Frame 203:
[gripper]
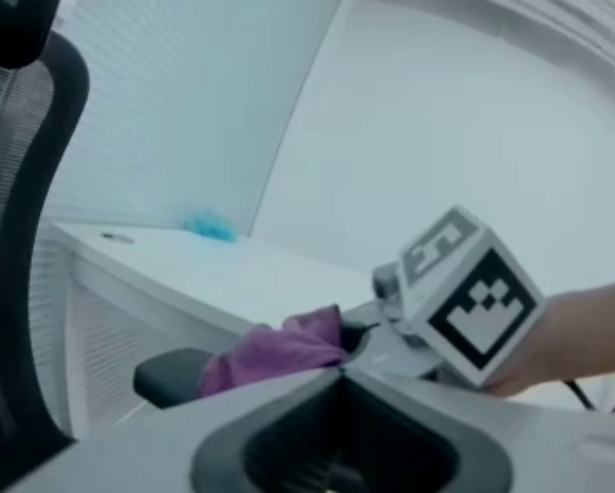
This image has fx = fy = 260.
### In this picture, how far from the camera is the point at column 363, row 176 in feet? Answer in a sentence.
The z-distance from the camera to the point at column 363, row 176 is 4.7 feet.

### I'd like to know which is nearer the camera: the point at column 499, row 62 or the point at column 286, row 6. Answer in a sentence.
From the camera's viewpoint, the closer of the point at column 499, row 62 and the point at column 286, row 6 is the point at column 286, row 6.

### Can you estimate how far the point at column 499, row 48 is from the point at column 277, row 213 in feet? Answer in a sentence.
The point at column 499, row 48 lies at a distance from the point at column 277, row 213 of about 6.7 feet.

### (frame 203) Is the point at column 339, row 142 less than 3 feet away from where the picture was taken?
nope

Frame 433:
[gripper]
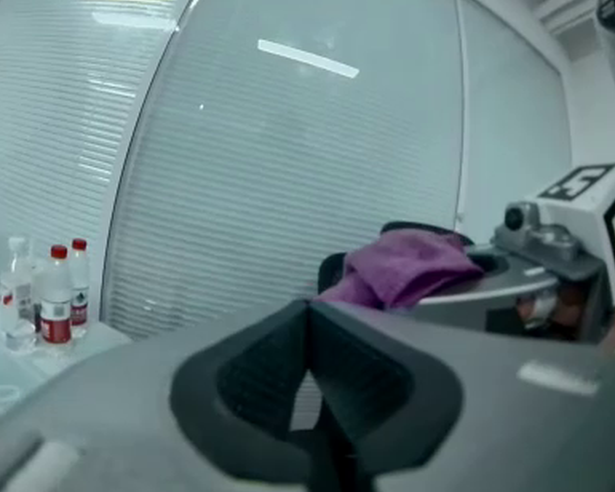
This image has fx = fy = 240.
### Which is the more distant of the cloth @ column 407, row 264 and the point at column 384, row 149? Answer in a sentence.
Comparing how far the cloth @ column 407, row 264 and the point at column 384, row 149 are from the camera, the farther is the point at column 384, row 149.

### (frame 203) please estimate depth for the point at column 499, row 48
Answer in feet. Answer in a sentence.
The range from the camera to the point at column 499, row 48 is 4.5 feet.

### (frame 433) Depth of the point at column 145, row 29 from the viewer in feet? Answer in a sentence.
From the lens, the point at column 145, row 29 is about 1.6 feet away.

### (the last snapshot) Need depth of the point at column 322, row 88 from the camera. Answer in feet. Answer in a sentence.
Looking through the camera, the point at column 322, row 88 is about 2.2 feet away.

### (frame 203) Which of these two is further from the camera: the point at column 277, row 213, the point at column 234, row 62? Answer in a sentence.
Of the two, the point at column 277, row 213 and the point at column 234, row 62, the farther is the point at column 277, row 213.

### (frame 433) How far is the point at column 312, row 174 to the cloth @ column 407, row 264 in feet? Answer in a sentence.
The estimated distance from the cloth @ column 407, row 264 to the point at column 312, row 174 is 2.1 feet.

